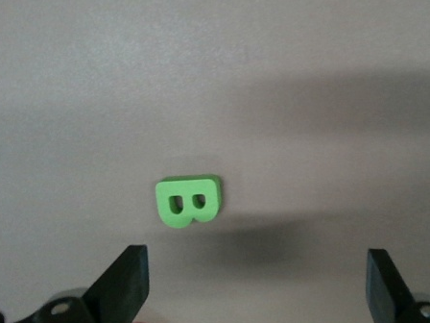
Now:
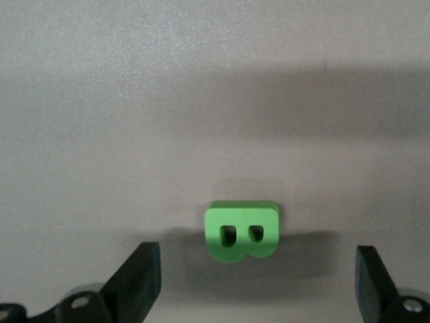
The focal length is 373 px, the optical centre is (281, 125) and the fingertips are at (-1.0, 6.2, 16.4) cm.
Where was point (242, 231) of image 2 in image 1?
[187, 199]
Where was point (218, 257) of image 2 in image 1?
[169, 223]
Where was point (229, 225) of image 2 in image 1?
[176, 195]
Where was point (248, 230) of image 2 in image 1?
[192, 198]
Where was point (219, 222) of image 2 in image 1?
[167, 193]
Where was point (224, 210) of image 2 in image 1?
[170, 182]
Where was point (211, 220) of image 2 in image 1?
[161, 192]
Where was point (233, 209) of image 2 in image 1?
[178, 181]
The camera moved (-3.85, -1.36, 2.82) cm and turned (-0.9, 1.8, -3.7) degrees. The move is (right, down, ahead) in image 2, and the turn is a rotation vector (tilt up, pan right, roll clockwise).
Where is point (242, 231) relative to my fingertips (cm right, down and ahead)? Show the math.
In image 1: (187, 199)
Lens distortion: small
Corrected for the turn = (187, 199) rotated by (0.9, -1.8, 3.7) degrees = (170, 187)
Parallax in x = 170 - 242 = -72 px
Pixels from centre = 170 - 281 = -111 px
Depth = (focal length * move right - pixels from centre * move ahead) / parallax = (373 * (-3.85) - (-111) * 2.82) / (-72) = (-1436.05 - (-313.02)) / (-72) = -1123.03 / (-72) = 15.6 cm
Right of the camera = (x - centre x) * depth / focal length = (242 - 281) * 15.6 / 373 = -1.6 cm
Down from the camera = (y - centre y) * depth / focal length = (231 - 125) * 15.6 / 373 = 4.4 cm
From the fingertips = (right, down, depth) - fingertips = (-1.6, 4.4, 15.6) - (-1.0, 6.2, 16.4) = (-0.6, -1.8, -0.8) cm
Between the fingers? no
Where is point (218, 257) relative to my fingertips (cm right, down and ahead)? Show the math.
In image 1: (169, 223)
Lens distortion: small
Corrected for the turn = (169, 223) rotated by (0.9, -1.8, 3.7) degrees = (151, 210)
Parallax in x = 151 - 218 = -67 px
Pixels from centre = 151 - 281 = -130 px
Depth = (focal length * move right - pixels from centre * move ahead) / parallax = (373 * (-3.85) - (-130) * 2.82) / (-67) = (-1436.05 - (-366.6)) / (-67) = -1069.45 / (-67) = 16.0 cm
Right of the camera = (x - centre x) * depth / focal length = (218 - 281) * 16.0 / 373 = -2.7 cm
Down from the camera = (y - centre y) * depth / focal length = (257 - 125) * 16.0 / 373 = 5.7 cm
From the fingertips = (right, down, depth) - fingertips = (-2.7, 5.7, 16.0) - (-1.0, 6.2, 16.4) = (-1.7, -0.5, -0.4) cm
Between the fingers? yes
